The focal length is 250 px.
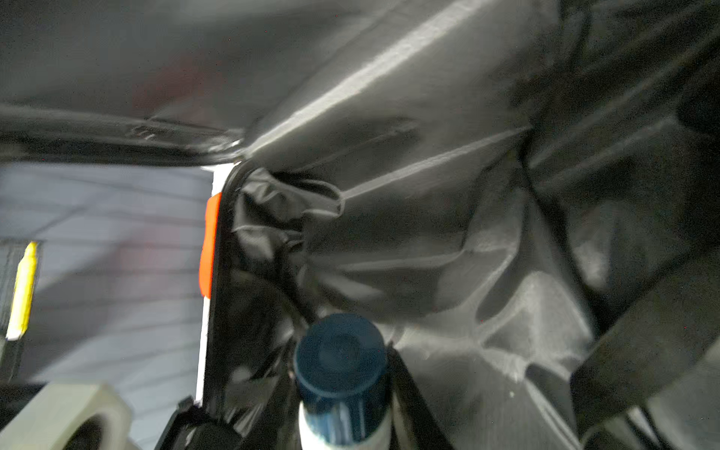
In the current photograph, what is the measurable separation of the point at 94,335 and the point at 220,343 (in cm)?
45.8

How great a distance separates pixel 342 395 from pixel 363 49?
0.519ft

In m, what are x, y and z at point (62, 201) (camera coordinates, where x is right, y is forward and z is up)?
(-0.550, 0.486, 0.033)

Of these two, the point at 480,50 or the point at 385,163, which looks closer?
the point at 480,50

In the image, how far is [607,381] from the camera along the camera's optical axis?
11.3cm

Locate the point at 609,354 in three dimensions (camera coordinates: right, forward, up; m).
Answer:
(0.120, 0.115, -0.058)

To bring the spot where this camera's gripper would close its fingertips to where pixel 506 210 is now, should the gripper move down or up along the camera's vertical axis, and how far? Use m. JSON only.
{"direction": "up", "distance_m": 0.056}

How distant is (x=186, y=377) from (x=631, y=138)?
0.817m

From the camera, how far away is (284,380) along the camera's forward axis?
7.3 centimetres

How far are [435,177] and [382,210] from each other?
56 millimetres

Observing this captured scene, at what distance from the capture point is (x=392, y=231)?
22.5cm

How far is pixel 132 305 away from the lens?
1.792 feet

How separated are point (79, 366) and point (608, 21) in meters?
0.807

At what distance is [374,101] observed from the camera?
0.551 feet

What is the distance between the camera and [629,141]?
0.125m

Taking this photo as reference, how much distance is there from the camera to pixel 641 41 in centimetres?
10.9

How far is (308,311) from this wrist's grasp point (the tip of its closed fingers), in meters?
0.202

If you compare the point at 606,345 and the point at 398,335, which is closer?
the point at 606,345

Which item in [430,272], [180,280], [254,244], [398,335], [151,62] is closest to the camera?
[151,62]

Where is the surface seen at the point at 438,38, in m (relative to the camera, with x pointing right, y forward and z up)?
(0.047, 0.129, 0.087)

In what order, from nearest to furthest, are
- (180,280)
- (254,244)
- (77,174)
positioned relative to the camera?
(254,244) → (77,174) → (180,280)

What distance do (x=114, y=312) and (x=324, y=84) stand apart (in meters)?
0.645

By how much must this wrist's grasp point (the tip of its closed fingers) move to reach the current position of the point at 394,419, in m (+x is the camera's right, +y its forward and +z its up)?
(0.014, -0.022, -0.003)

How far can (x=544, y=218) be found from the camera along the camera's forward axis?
144mm

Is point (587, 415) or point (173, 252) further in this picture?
point (173, 252)

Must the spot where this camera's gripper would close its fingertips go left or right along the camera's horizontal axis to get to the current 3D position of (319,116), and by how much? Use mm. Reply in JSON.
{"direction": "left", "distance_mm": 20}

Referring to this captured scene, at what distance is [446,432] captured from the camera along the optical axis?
18.3 centimetres
